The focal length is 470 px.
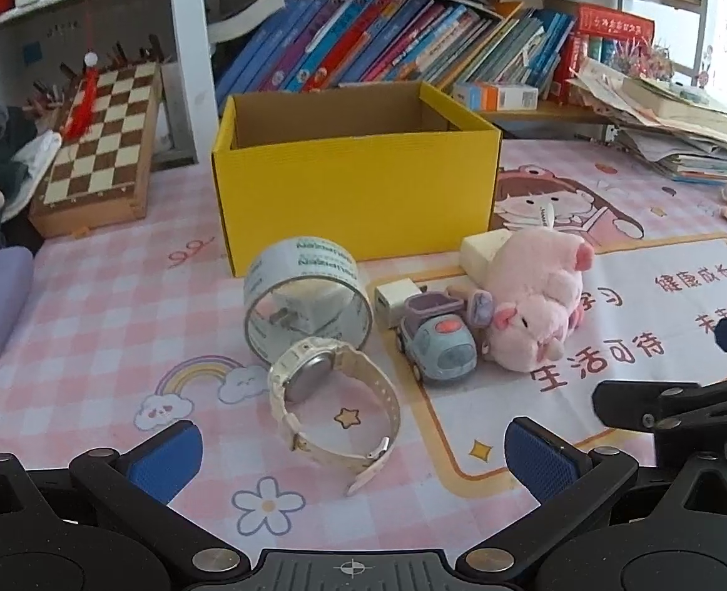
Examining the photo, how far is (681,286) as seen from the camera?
390mm

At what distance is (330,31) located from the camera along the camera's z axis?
63.6 cm

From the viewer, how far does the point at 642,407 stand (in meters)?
0.137

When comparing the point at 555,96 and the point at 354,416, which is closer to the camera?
the point at 354,416

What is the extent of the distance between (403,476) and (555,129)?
0.724 meters

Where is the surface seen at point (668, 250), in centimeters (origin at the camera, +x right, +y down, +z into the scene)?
(34.4, -5.4, 44.5)

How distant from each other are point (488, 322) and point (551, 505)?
225mm

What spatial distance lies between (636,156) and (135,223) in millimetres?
775

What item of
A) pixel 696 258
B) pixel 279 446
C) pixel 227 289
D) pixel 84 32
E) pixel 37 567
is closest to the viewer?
pixel 37 567

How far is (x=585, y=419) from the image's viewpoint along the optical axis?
0.273 m

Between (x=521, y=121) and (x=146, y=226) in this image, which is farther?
(x=521, y=121)

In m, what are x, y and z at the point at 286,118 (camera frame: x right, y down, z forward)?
(-0.090, -0.210, 0.520)

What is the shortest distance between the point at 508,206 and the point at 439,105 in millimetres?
138

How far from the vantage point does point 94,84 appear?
1.715 feet

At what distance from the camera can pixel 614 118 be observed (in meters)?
0.656

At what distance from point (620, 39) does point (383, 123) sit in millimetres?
592

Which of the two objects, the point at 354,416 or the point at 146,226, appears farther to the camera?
the point at 146,226

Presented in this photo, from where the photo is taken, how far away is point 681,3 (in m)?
0.636

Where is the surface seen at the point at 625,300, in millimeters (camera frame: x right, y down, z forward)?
(235, 3, 373)

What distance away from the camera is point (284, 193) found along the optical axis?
361 millimetres

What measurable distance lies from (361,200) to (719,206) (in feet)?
1.879

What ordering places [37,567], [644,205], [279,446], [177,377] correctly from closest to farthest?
[37,567], [279,446], [177,377], [644,205]

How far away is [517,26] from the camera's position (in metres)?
0.680
